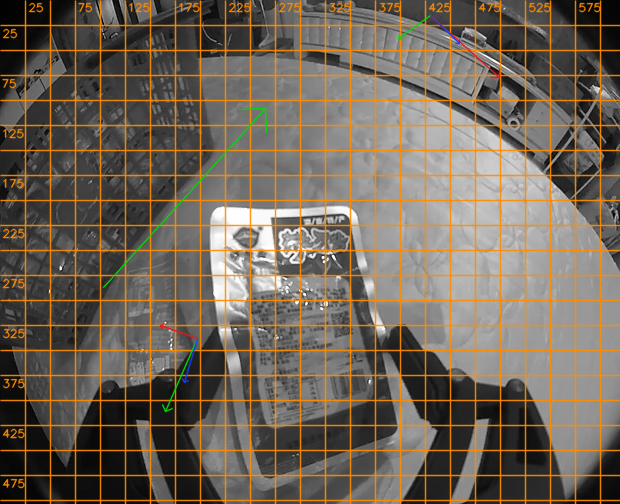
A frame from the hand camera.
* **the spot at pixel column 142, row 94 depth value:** 77 mm
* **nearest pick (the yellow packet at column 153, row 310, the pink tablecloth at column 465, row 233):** the yellow packet
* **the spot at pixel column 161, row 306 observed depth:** 117 mm
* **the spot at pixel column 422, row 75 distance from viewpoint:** 802 mm
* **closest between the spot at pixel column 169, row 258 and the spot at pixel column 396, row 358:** the spot at pixel column 396, row 358
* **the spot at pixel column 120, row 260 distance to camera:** 128 mm
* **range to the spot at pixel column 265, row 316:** 114 mm
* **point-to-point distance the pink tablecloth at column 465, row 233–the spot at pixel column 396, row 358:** 99 mm
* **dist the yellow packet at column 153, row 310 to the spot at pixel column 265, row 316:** 70 mm
